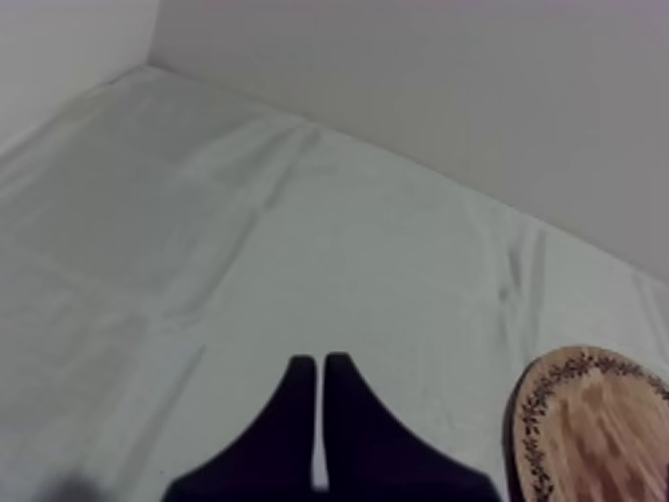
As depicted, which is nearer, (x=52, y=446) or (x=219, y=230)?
(x=52, y=446)

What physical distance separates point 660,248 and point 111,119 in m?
0.731

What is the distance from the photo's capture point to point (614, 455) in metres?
0.345

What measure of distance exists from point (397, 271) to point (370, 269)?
0.027 metres

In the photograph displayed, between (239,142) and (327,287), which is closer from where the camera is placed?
(327,287)

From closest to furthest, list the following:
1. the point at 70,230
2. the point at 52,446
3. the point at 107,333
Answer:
the point at 52,446, the point at 107,333, the point at 70,230

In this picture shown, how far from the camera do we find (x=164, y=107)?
57.9 cm

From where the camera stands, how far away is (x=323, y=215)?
1.644ft

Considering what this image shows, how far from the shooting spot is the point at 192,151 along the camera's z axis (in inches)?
20.56

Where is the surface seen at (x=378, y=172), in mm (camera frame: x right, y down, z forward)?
(51, -91, 597)

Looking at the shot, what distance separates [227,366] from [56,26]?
0.404 m

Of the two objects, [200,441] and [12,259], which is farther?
[12,259]

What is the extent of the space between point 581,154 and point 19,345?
63.0 cm

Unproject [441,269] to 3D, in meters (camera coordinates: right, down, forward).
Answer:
(0.102, 0.017, 0.489)

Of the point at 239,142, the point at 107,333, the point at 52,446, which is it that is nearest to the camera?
the point at 52,446

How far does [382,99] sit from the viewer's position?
0.621m

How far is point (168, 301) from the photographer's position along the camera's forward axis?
0.362 m

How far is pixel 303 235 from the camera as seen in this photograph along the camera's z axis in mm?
464

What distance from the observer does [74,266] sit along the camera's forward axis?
358 mm

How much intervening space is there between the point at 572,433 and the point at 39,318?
0.405m

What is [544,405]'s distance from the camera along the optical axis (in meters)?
0.373

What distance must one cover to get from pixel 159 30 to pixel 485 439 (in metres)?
0.637

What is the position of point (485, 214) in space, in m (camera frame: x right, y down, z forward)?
(0.182, -0.044, 0.604)
